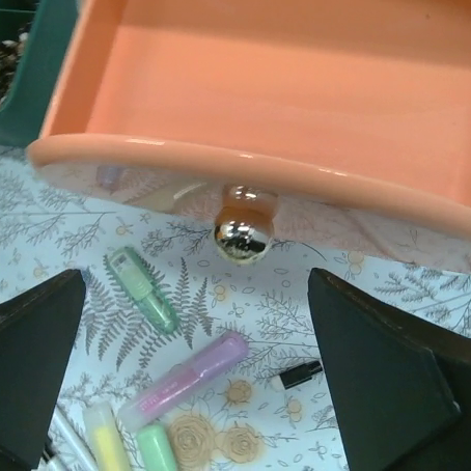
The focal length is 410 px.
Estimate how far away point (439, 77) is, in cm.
17.6
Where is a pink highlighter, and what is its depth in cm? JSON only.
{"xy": [224, 352], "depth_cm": 32.1}
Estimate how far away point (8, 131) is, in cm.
36.2
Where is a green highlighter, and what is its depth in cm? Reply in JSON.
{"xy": [155, 449], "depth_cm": 31.6}
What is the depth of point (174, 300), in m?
0.35
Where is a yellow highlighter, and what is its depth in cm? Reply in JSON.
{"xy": [105, 440], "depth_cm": 32.7}
